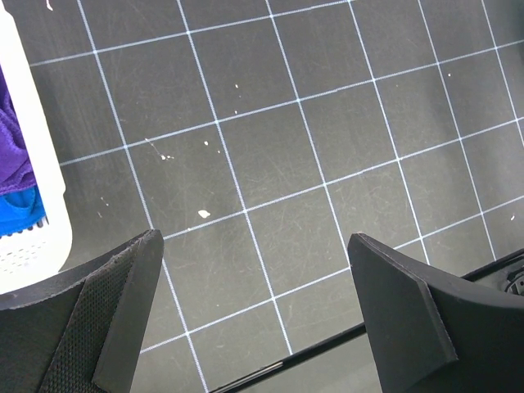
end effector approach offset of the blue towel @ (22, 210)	10 centimeters
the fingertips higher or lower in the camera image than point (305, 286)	Higher
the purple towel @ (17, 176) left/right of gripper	Left
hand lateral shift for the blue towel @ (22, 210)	22 centimeters to the left
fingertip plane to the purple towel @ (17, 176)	12 centimeters
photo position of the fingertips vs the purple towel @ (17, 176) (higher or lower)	Lower
